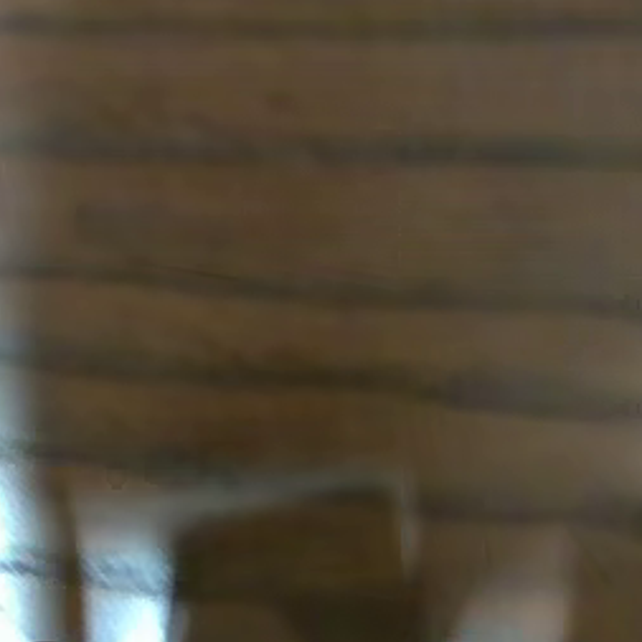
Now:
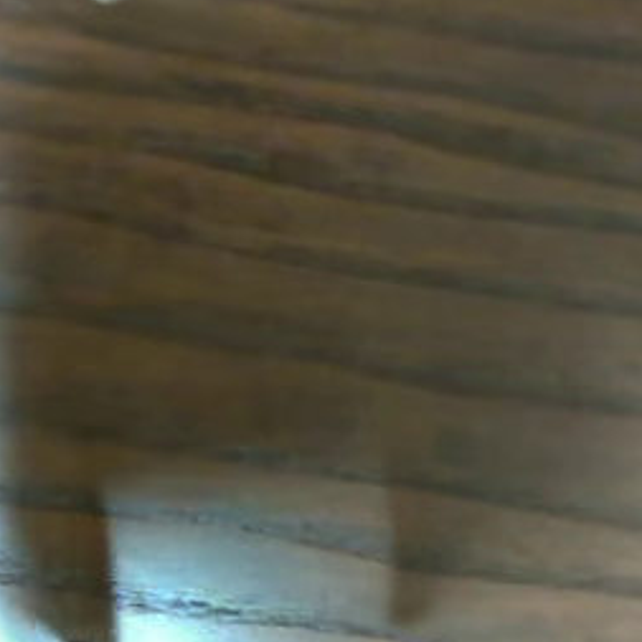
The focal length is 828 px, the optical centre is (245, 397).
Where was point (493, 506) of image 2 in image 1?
[158, 291]
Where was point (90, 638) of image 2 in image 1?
on the gripper
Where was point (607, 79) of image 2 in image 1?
out of view
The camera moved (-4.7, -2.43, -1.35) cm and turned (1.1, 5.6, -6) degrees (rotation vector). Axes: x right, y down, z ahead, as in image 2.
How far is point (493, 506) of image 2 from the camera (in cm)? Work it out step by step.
Same point in image 1: (158, 291)
Lens distortion: small
Corrected for the turn = (158, 291) rotated by (-1.1, -5.6, 6) degrees = (86, 293)
Shift in x = 86 − 493 = -407 px
Pixels from centre = 86 − 245 = -159 px
Depth = (focal length × move right − pixels from centre × move ahead) / shift = (828 × (-4.7) − (-159) × (-1.35)) / (-407) = (-3891.6 − 214.65) / (-407) = -4106.25 / (-407) = 10.1 cm
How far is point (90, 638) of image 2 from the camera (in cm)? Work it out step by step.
Same point in image 1: it moves with the camera, so can't triangulate
Depth ≈ 10.1 cm
